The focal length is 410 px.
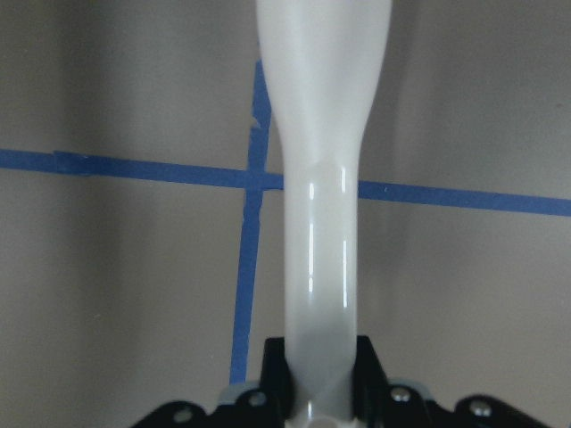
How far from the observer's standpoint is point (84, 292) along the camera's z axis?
23.0 centimetres

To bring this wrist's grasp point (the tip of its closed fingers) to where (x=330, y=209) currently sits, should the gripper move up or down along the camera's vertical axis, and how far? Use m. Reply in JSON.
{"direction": "up", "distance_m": 0.060}

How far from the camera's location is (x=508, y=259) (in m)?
0.242

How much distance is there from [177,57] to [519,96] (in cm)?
17.4

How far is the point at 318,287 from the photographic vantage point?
13.4cm

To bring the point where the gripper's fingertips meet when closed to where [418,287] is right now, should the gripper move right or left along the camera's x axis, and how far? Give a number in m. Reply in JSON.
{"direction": "right", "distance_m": 0.065}

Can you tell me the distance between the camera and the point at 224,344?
247mm

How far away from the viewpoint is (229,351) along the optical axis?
24.9cm

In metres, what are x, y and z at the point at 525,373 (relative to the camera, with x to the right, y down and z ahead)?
(0.154, 0.106, 0.269)

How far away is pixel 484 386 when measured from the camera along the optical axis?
0.270 metres

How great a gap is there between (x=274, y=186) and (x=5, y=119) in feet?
0.444

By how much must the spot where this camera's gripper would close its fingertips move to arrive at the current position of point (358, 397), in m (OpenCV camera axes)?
(0.011, 0.001, -0.024)

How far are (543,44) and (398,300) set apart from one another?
15.7 centimetres

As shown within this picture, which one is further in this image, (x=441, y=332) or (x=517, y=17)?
(x=441, y=332)

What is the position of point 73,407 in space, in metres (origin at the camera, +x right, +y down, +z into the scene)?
(-0.134, 0.121, 0.253)

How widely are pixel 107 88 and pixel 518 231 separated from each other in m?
0.234

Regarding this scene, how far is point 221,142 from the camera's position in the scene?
0.210 metres

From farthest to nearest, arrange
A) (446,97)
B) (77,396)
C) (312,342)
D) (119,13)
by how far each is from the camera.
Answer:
(77,396)
(446,97)
(119,13)
(312,342)

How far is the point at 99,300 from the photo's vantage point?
0.764 feet

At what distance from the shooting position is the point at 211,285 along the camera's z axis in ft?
0.770

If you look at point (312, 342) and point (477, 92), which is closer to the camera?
point (312, 342)

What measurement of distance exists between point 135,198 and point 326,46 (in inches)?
5.28

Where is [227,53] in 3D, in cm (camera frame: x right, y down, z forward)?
(-3.0, -7.6, 19.7)

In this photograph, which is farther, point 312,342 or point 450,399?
point 450,399

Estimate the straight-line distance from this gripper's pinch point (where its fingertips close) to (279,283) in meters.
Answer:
0.082

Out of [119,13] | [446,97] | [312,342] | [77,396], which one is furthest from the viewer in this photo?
[77,396]

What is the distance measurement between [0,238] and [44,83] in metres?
0.087
